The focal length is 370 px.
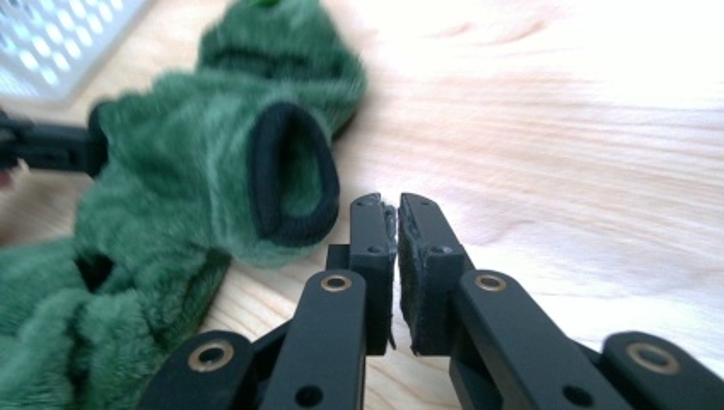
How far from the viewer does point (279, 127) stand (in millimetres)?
111

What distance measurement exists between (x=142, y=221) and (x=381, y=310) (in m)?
0.113

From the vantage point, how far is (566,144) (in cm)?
13.5

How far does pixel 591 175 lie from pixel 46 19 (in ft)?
1.282

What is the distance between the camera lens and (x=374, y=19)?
0.213 m

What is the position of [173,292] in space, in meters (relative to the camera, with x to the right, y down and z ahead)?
(-0.070, 0.033, 0.137)

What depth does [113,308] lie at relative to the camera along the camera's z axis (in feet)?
0.417

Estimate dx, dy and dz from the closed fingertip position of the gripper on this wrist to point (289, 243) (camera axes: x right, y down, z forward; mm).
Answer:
(-32, 6, 5)

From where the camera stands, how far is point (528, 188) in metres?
0.133

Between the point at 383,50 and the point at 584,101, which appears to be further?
the point at 383,50

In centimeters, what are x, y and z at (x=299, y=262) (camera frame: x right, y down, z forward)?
(-2.5, 2.4, 15.3)

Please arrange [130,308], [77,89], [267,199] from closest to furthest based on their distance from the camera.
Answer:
1. [267,199]
2. [130,308]
3. [77,89]

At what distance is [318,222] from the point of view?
126 millimetres

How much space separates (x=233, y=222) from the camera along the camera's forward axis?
111 millimetres

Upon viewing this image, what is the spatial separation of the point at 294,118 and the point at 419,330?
0.076m

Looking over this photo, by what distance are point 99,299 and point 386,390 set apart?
0.105m

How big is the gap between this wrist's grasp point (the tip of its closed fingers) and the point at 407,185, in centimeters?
4.3

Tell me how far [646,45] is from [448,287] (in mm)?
137

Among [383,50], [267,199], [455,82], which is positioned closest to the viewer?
[267,199]

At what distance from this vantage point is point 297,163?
5.23 inches

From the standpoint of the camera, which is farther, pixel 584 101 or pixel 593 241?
pixel 584 101

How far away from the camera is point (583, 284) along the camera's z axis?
11.2 centimetres

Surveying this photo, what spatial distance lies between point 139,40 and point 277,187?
12.32 inches

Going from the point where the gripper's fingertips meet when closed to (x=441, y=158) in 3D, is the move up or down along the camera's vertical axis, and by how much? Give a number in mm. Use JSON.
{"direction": "up", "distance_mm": 26}

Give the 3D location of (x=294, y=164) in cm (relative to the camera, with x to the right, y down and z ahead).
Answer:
(-2.4, -1.4, 13.3)

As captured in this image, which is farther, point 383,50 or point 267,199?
point 383,50

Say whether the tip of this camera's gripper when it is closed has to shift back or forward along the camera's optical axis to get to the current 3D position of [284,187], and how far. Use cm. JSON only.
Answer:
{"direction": "forward", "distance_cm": 2.3}
